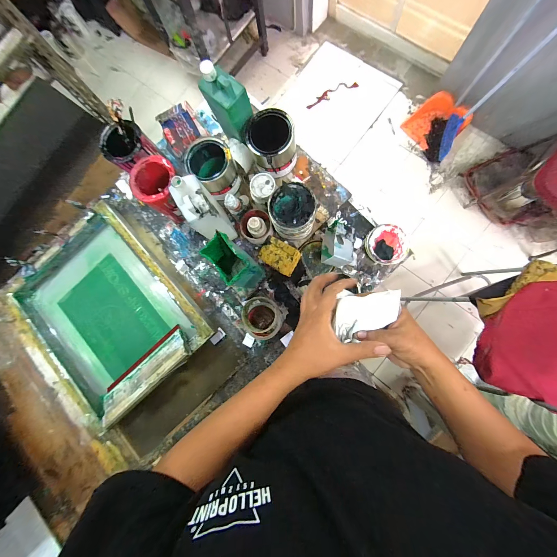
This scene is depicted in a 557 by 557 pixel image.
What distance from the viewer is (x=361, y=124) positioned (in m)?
1.555

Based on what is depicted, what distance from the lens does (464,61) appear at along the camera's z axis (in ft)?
4.036

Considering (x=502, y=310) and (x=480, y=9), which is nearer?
(x=502, y=310)

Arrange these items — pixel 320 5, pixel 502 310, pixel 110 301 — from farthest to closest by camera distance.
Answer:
1. pixel 320 5
2. pixel 502 310
3. pixel 110 301

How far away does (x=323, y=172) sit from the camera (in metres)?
0.650

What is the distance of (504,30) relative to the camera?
3.367 ft

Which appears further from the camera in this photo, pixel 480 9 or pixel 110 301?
pixel 480 9

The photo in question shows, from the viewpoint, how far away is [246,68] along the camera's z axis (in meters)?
1.632

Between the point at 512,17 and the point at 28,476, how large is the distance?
7.620 ft

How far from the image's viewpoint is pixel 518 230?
133.3 centimetres

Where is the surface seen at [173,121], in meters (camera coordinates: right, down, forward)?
(-0.233, -0.348, 0.528)

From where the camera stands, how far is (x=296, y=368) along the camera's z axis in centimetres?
32.7

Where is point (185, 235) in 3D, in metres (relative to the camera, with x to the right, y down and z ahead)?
(-0.266, -0.122, 0.681)

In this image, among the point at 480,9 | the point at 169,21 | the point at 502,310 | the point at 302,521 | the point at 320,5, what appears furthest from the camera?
the point at 320,5

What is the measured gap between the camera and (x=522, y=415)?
1.011 metres

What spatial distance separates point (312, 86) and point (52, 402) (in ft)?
6.954

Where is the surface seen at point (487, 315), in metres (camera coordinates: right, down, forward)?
(0.675, 0.121, 0.772)

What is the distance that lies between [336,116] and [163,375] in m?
1.776

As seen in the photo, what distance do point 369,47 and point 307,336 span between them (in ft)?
6.792

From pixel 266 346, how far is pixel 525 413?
118.3cm

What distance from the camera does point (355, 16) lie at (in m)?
1.547

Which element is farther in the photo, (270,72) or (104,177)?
(270,72)

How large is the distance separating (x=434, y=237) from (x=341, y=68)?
129.3cm
